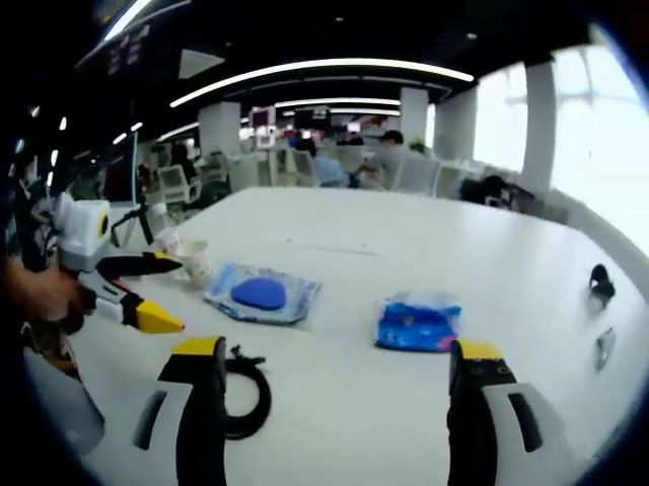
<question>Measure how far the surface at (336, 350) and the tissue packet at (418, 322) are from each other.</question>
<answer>Straight line: 5.2 in.</answer>
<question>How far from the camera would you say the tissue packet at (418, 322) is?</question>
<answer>Estimated at 11.7 in.</answer>
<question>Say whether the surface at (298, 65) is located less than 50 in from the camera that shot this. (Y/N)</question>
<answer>N</answer>
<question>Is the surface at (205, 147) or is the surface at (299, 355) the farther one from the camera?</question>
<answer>It's the surface at (205, 147).</answer>
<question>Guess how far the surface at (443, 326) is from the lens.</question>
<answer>About 11.2 in from the camera.</answer>
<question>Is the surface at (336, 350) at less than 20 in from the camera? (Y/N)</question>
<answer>Y</answer>
